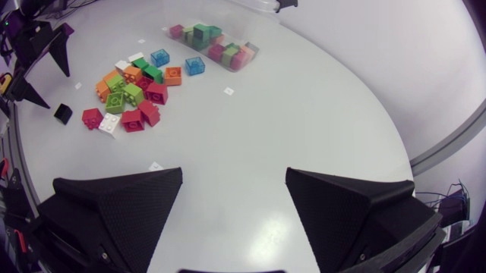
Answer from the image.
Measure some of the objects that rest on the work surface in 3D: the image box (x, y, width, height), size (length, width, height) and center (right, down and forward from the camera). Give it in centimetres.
1. blue translucent toy block: [185, 57, 20, 19]; [4.0, 3.4, 2.4]; [-9.8, -14.0, 31.9] cm

